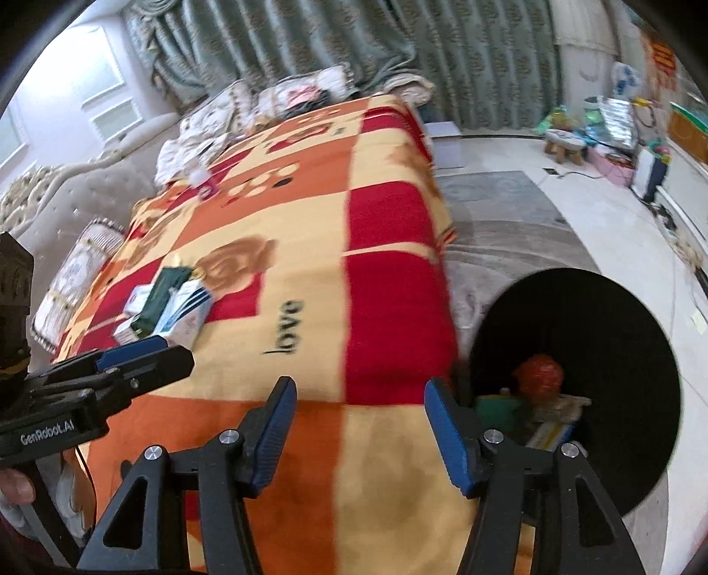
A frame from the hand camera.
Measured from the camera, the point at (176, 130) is 1.407 m away.
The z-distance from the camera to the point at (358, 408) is 0.151 m.
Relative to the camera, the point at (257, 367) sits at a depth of 0.186 m.
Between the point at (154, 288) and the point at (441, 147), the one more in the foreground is the point at (154, 288).
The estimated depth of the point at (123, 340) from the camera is 0.257 m.
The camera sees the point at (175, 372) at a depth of 0.130 m.
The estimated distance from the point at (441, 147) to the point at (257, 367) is 1.390 m.
